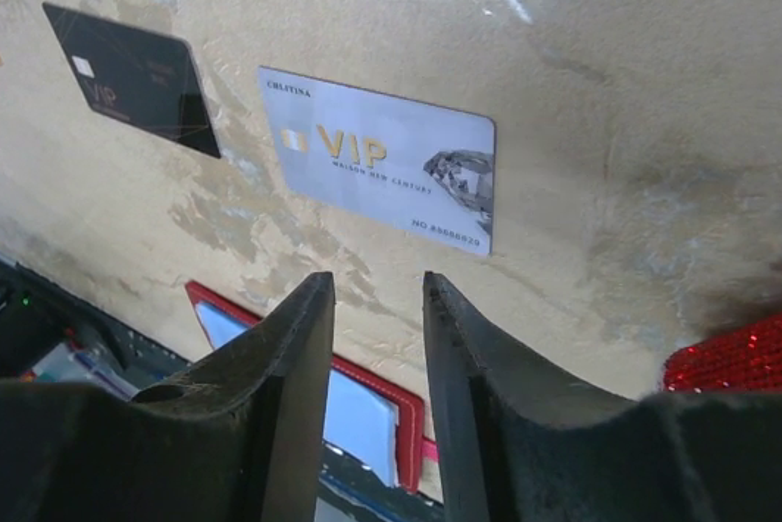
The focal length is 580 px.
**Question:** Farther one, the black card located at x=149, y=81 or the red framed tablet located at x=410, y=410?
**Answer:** the red framed tablet

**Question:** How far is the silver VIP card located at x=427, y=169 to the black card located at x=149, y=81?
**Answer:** ~4.9 in

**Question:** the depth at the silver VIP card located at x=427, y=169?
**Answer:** ~7.1 in

